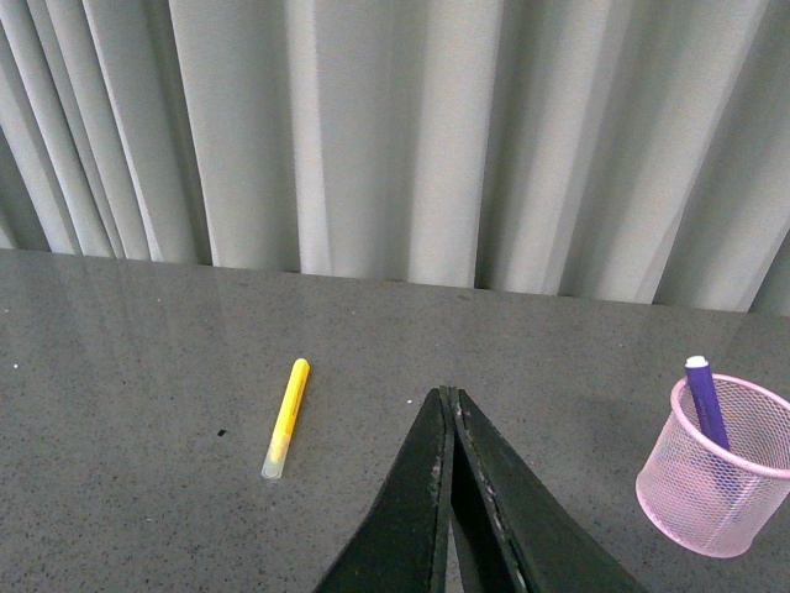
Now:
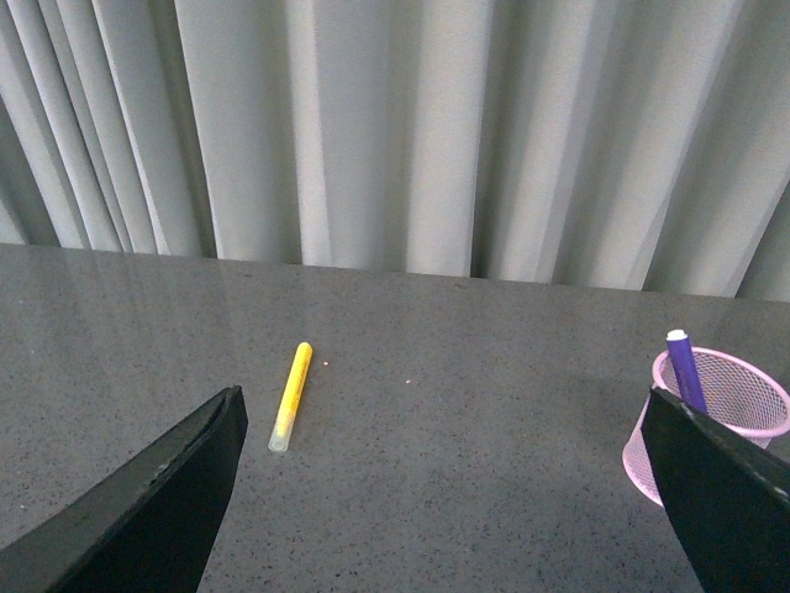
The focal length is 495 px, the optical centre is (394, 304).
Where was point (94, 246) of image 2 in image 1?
[85, 251]
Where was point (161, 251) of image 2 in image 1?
[154, 257]
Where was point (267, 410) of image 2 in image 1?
[261, 432]
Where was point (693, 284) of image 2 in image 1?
[705, 297]
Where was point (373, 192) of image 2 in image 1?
[374, 199]
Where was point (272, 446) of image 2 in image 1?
[265, 473]
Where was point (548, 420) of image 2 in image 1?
[557, 446]
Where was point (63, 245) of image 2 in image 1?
[53, 250]
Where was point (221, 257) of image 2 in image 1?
[216, 265]
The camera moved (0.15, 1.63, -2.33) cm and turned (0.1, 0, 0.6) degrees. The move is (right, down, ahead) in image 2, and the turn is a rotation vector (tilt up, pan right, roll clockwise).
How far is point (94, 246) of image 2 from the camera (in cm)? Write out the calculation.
In image 1: (85, 251)
Lens distortion: small
Corrected for the turn = (85, 251) rotated by (-0.1, 0, -0.6) degrees = (85, 255)
Disparity in x = 85 − 94 = -9 px, too small to triangulate
Depth ≈ 69.7 cm
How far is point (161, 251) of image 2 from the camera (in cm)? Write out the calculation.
In image 1: (154, 257)
Lens distortion: small
Corrected for the turn = (154, 257) rotated by (-0.1, 0, -0.6) degrees = (154, 260)
Disparity in y = 260 − 251 = 9 px, too small to triangulate
Depth ≈ 69.1 cm
